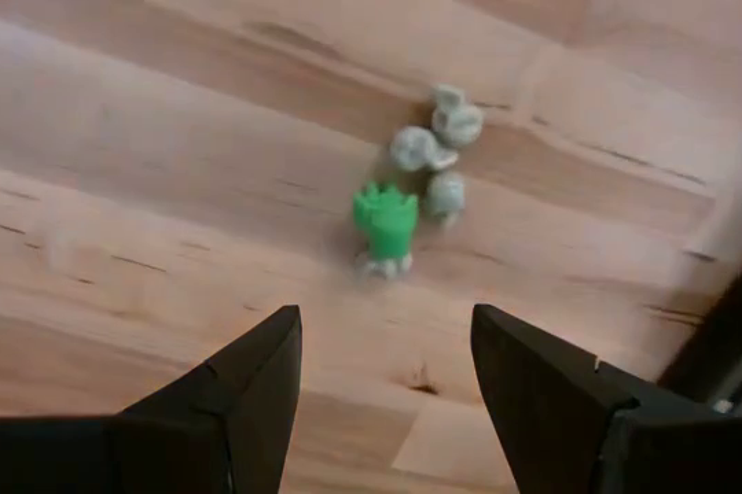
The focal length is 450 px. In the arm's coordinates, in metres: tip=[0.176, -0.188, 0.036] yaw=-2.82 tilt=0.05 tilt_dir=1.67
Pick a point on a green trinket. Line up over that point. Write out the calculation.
Green trinket: at (384, 221)
Going straight down, the gripper lands at: (385, 261)
Gap right in the picture ~ -0.002 m
Gap up in the picture ~ 0.020 m
Picture right, in the arm's axes = (cos(yaw), sin(yaw)) = (cos(-2.82), sin(-2.82)) = (-0.949, -0.316)
Picture up, in the arm's axes = (-sin(yaw), cos(yaw)) = (0.316, -0.949)
Move = gap right * picture right + gap up * picture up = -0.002 * (-0.949, -0.316) + 0.020 * (0.316, -0.949) = (0.008, -0.018) m
Target = tip + move = (0.176, -0.188) + (0.008, -0.018) = (0.184, -0.206) m
Length of the move = sqrt(0.008**2 + (-0.018)**2) = 0.01970 m
Lined up before the move (within 0.02 m)? 0.01970 < 0.02, so yes
